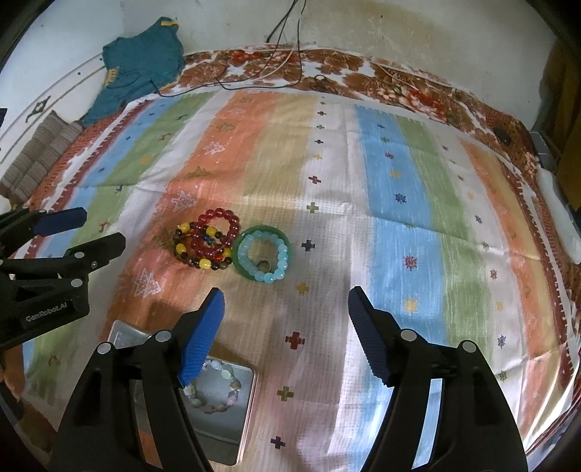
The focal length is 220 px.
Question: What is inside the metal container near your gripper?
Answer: A string of pale beads is inside the metal container.

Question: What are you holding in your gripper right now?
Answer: Nothing

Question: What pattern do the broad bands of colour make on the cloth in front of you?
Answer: Stripes

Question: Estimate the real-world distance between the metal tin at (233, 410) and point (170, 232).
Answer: 23.8 cm

